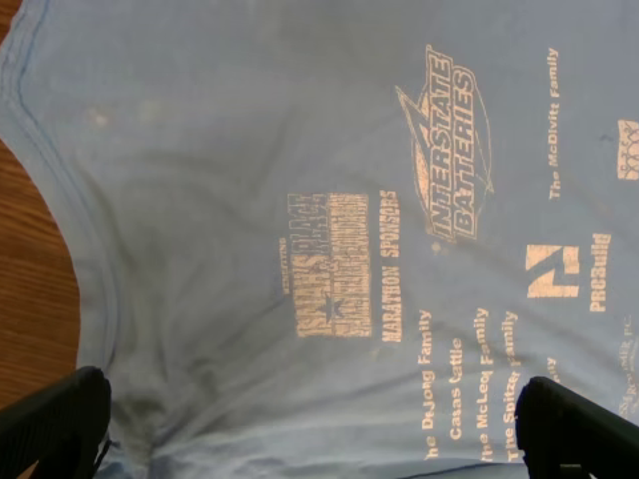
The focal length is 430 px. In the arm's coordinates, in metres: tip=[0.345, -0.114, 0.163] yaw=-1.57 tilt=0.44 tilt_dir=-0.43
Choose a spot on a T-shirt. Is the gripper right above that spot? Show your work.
T-shirt: at (390, 197)
Spot straight below the gripper: (262, 280)
Offset right in the picture ~ 0.078 m
Offset up in the picture ~ 0.051 m
Picture right, in the arm's axes = (cos(yaw), sin(yaw)) = (cos(-1.57), sin(-1.57)) = (0.001, -1.000)
Picture up, in the arm's axes = (-sin(yaw), cos(yaw)) = (1.000, 0.001)
Move = offset right * picture right + offset up * picture up = 0.078 * (0.001, -1.000) + 0.051 * (1.000, 0.001) = (0.051, -0.078) m
Goal = tip + move = (0.345, -0.114) + (0.051, -0.078) = (0.396, -0.192) m
Length of the move = sqrt(0.051**2 + (-0.078)**2) = 0.093 m
Lined up (within 0.02 m)? 0.093 >= 0.02, so no
